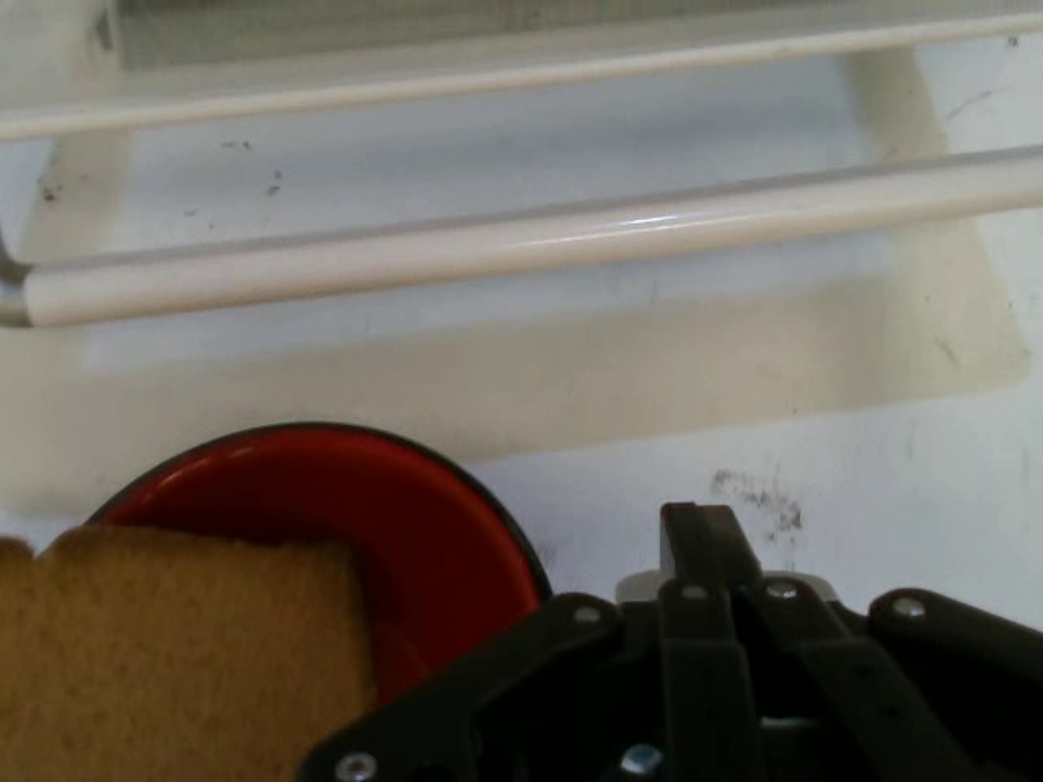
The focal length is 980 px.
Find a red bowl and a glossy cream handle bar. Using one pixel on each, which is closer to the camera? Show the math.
Red bowl: at (450, 571), depth: about 34.5 cm
Glossy cream handle bar: at (957, 186), depth: about 30.5 cm
Compare the depths: 30.5 < 34.5
Closer: glossy cream handle bar
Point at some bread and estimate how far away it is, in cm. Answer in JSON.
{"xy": [168, 655], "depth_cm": 29.1}
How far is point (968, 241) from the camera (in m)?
0.422
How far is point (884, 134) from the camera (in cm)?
44.7
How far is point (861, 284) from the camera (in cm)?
41.5
